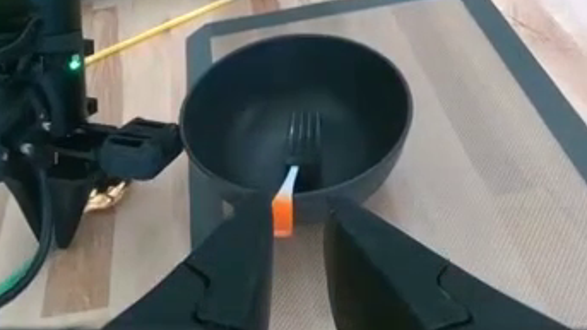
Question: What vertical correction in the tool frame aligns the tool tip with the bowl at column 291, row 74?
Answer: 5.7 cm down

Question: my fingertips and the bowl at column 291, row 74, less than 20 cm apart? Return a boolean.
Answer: False

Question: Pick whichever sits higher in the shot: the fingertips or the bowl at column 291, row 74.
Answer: The bowl at column 291, row 74

